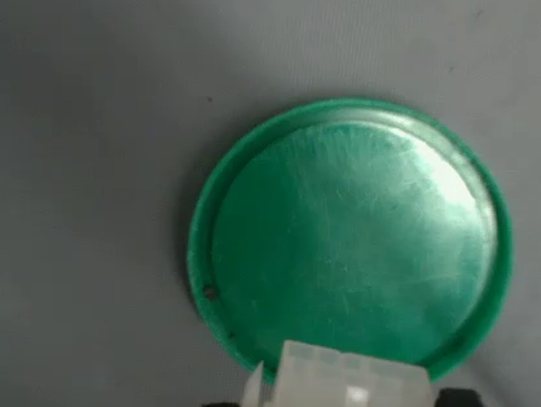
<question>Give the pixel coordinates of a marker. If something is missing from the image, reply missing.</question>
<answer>missing</answer>
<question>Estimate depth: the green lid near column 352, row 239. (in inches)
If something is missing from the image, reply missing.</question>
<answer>8.4</answer>
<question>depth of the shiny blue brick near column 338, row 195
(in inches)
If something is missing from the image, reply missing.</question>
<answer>missing</answer>
